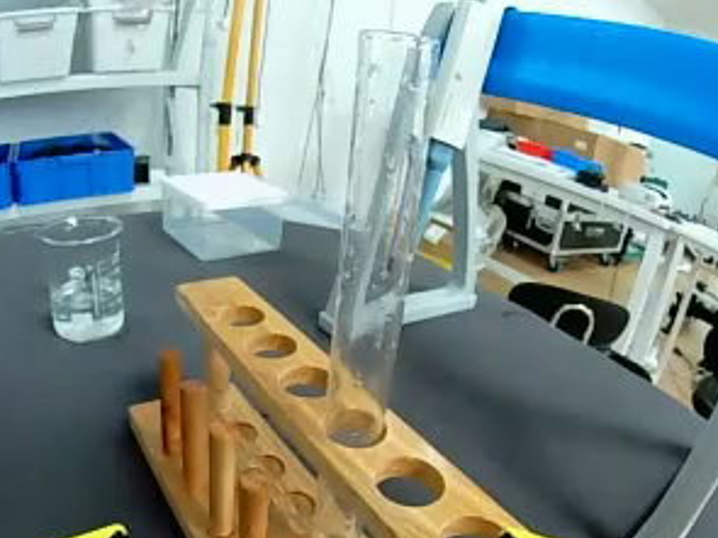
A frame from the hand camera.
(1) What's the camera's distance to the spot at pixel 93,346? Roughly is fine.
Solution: 34 cm
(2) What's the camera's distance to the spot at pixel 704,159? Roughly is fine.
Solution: 477 cm
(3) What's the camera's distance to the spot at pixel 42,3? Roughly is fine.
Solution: 155 cm
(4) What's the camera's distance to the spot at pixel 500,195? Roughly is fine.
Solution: 339 cm
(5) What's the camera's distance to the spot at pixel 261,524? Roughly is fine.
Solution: 16 cm
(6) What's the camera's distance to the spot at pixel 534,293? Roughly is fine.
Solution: 116 cm
